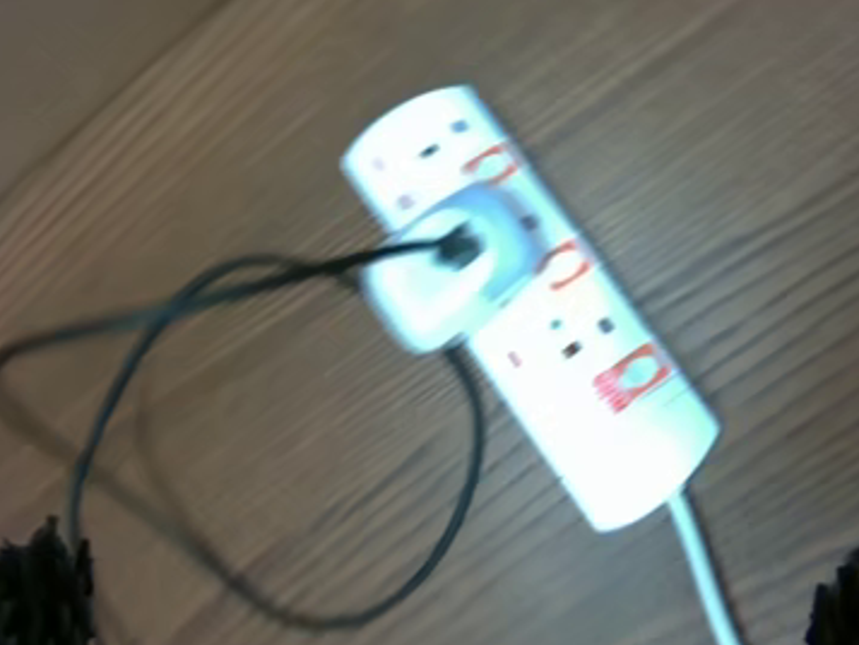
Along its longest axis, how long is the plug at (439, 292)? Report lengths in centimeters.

7.1 centimeters

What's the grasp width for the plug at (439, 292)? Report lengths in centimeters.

5.0 centimeters

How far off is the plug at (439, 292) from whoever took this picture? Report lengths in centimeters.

31.6 centimeters

